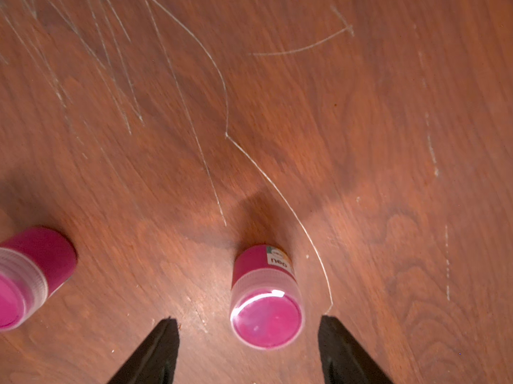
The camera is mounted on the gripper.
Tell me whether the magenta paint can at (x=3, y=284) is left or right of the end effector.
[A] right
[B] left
B
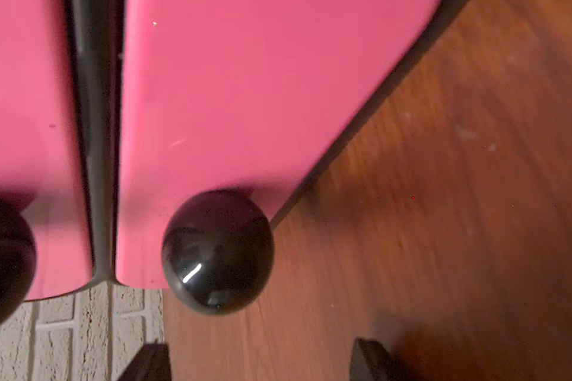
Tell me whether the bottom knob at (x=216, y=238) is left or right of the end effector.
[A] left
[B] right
A
